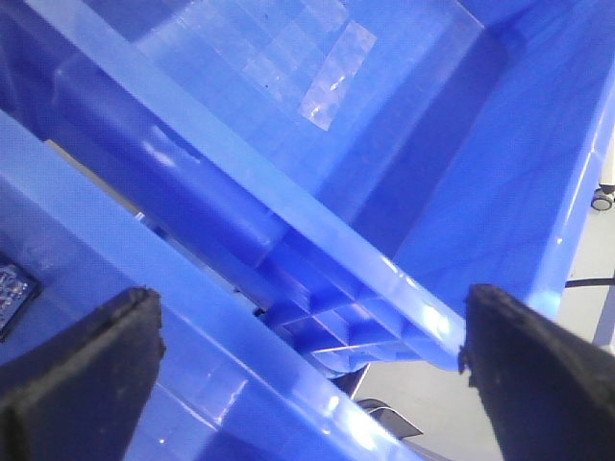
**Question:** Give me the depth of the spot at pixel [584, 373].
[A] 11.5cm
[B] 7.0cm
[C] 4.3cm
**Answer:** B

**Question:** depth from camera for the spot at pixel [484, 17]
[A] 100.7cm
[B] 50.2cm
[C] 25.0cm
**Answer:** B

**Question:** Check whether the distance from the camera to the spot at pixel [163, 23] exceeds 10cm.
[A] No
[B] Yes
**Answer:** B

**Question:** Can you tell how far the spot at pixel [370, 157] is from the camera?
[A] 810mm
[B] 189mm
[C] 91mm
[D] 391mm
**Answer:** D

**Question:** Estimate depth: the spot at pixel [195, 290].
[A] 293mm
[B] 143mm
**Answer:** B

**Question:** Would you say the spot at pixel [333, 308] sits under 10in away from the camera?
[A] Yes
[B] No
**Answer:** A

